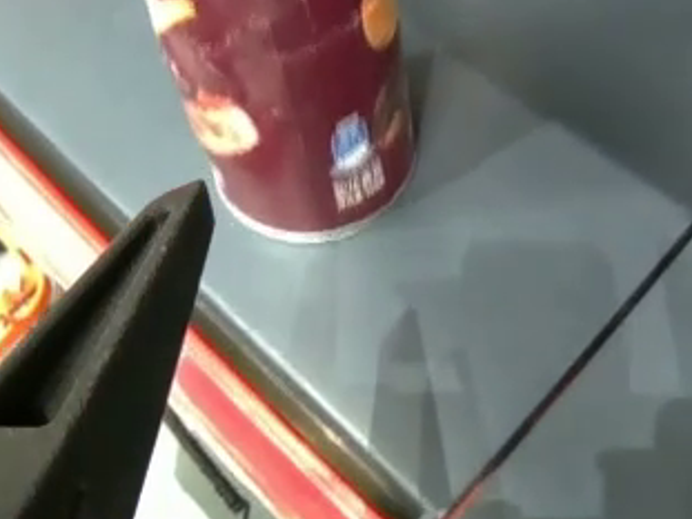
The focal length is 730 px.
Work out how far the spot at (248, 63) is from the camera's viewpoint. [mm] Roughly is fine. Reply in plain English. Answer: Its depth is about 165 millimeters.
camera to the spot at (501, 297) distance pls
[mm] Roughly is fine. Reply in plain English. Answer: Depth: 231 millimeters.
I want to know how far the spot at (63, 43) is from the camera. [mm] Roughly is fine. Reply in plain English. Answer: 297 millimeters, roughly.
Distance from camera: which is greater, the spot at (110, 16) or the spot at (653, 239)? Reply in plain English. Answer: The spot at (110, 16) is further.
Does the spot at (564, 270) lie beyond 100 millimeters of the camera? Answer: Yes
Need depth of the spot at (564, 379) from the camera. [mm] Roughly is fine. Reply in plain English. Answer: 216 millimeters.
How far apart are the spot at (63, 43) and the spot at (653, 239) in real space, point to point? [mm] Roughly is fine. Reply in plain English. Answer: Just about 235 millimeters.
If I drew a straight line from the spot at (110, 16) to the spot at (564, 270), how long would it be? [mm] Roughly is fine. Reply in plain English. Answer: 206 millimeters
